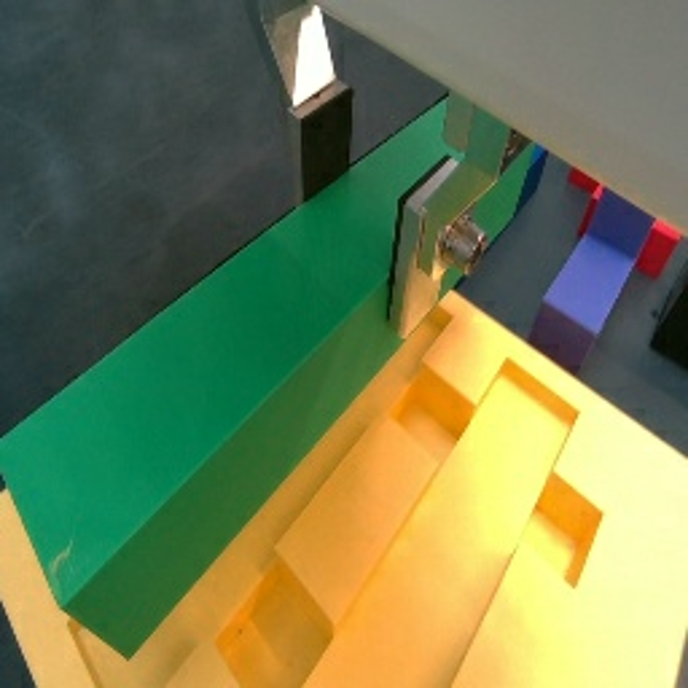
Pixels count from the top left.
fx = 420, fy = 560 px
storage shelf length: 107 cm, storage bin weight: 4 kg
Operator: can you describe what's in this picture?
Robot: a gripper's metal fingers are around a long green block over a yellow board with recessed slots, with some purple, red and dark pieces on a grey surface behind it.
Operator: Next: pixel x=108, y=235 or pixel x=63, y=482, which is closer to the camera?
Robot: pixel x=63, y=482
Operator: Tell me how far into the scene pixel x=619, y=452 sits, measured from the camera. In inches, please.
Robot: 7.6
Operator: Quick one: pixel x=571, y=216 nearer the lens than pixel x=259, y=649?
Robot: no
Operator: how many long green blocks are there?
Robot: just one
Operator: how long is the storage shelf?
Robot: 107 cm
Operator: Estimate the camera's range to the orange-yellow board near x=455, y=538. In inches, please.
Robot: 7.1
